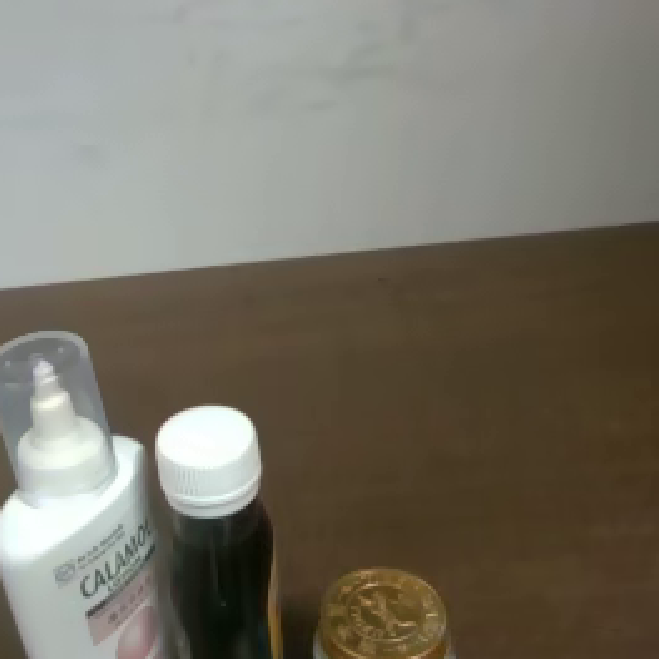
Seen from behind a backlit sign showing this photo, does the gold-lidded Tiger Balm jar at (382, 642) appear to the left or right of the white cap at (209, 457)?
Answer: left
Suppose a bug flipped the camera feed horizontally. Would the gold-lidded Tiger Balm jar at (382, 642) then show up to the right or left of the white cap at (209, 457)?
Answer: left
